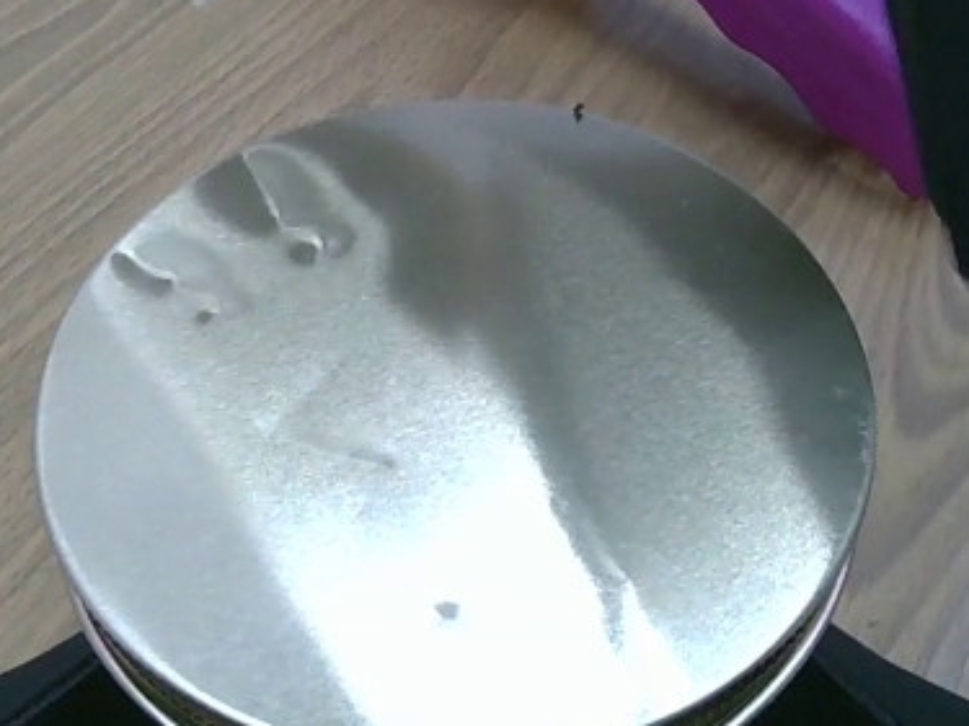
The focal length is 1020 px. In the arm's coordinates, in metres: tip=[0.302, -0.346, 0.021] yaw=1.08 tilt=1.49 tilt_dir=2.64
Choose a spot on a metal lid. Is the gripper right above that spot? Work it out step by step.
Metal lid: pixel (458, 425)
Going straight down, the gripper lands at: (470, 604)
Gap right in the image ≈ -0.001 m
Gap up in the image ≈ -0.012 m (as if seen from straight overhead; perspective puts the point's pixel above the landing spot)
Image right, in the arm's axes = (cos(yaw), sin(yaw)) = (cos(1.08), sin(1.08)) = (0.471, 0.882)
Image up, in the arm's axes = (-sin(yaw), cos(yaw)) = (-0.882, 0.471)
Move = gap right * image right + gap up * image up = -0.001 * (0.471, 0.882) + (-0.012) * (-0.882, 0.471) = (0.010, -0.007) m
Goal = tip + move = (0.302, -0.346) + (0.010, -0.007) = (0.312, -0.353) m
Distance to move = sqrt(0.010^2 + (-0.007)^2) = 0.012 m
Lined up (within 0.02 m)? 0.012 < 0.02, so yes
